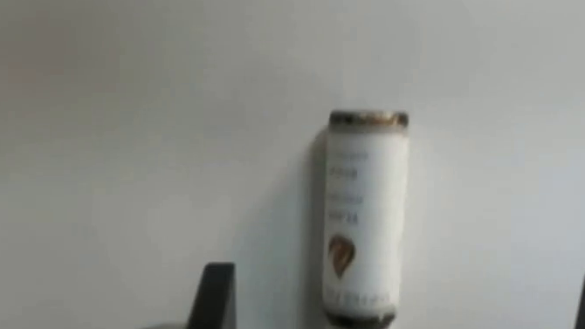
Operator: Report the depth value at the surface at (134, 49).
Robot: 19.4cm.
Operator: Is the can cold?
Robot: I can't tell its temperature from a photo.
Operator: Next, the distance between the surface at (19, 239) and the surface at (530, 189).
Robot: 16.4cm.
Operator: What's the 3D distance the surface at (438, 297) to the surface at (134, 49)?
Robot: 12.5cm.
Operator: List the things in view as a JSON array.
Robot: ["white can", "pale surface", "dark gripper finger"]
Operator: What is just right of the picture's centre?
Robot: It's a slim white can with a brown leaf- or drop-like mark on it.
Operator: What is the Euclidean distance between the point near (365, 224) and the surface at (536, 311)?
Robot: 7.9cm.
